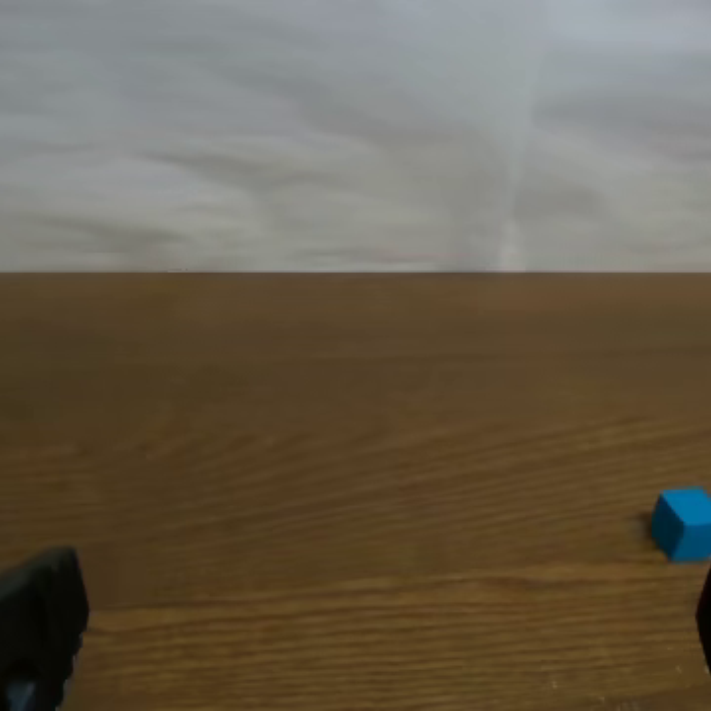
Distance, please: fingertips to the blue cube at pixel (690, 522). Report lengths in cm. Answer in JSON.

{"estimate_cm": 29.2}

